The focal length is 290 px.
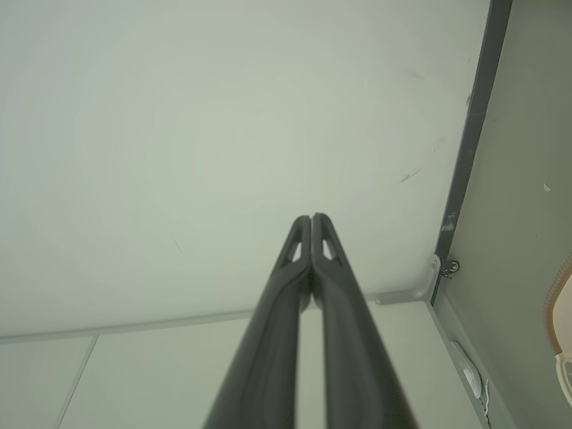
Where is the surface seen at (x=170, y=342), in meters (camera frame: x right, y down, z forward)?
(-0.397, 0.442, 1.027)

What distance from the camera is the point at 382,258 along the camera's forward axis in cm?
96.3

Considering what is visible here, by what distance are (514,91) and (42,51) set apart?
3.069 feet

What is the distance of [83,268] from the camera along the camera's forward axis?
35.58 inches

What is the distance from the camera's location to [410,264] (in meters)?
0.990

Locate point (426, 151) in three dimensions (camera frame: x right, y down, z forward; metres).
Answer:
(0.360, -0.162, 0.734)

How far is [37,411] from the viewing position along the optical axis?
882 mm

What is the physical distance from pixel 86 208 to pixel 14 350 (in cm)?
74.0

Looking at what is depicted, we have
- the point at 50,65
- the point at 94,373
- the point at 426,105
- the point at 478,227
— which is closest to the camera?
the point at 50,65

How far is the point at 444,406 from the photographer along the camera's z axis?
2.535 ft

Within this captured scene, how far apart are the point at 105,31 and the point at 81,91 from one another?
13.5 cm

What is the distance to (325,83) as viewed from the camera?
0.619 m

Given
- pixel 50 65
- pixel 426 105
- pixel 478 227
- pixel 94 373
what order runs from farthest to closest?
pixel 94 373
pixel 478 227
pixel 426 105
pixel 50 65

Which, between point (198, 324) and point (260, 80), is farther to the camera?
point (198, 324)

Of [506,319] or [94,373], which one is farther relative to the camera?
[94,373]

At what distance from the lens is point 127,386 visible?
922 mm

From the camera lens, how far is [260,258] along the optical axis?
0.936m

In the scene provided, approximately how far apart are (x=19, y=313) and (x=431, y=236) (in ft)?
4.625

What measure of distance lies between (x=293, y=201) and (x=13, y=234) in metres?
0.763

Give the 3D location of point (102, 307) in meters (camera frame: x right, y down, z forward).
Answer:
(-0.629, 0.319, 1.027)

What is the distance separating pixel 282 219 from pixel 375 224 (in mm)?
280

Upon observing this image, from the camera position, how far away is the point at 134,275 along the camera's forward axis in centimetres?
94.4

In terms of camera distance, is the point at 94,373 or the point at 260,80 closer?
the point at 260,80
